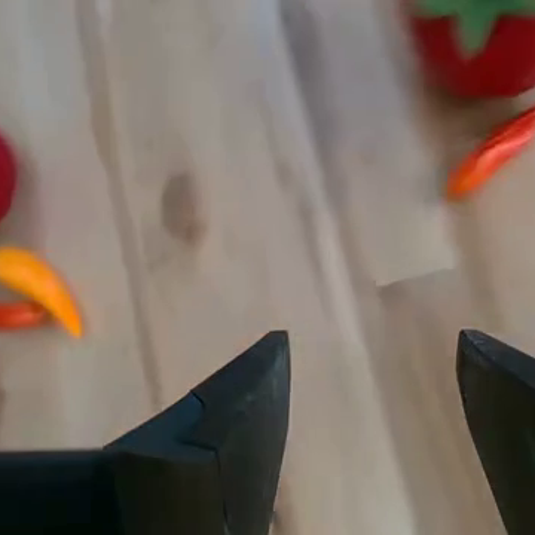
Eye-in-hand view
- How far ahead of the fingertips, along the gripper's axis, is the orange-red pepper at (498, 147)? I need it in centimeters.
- Something like 9.6 cm.
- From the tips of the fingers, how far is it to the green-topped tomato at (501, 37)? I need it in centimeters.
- 11.0 cm, roughly.
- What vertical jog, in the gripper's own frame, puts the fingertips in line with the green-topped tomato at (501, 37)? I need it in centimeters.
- It's 7.1 cm up.
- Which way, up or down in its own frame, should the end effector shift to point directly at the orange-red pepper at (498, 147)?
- It's up in the gripper's frame.
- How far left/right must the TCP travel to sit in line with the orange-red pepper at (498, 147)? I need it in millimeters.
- It's 52 mm to the right.
